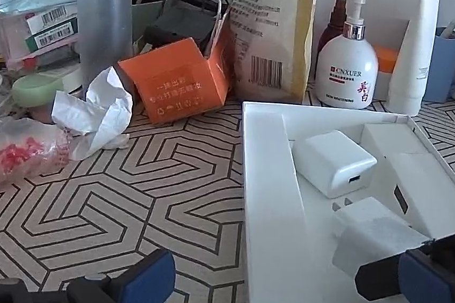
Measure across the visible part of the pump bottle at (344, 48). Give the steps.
Real size: about 6.7 cm
Opposite edges: (322, 45), (375, 53)
Apparent size = sqrt((375 - 322)^2 + (53 - 45)^2) = 54 px
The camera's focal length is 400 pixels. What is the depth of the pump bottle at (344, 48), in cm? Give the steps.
Distance from the camera = focal length * real size / apparent size = 400 * 6.7 / 54 = 49.6 cm
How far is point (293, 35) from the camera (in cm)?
38.1
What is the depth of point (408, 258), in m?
0.13
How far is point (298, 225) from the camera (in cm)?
25.1
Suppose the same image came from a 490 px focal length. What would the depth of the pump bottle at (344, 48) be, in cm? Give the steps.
Distance from the camera = focal length * real size / apparent size = 490 * 6.7 / 54 = 60.8 cm
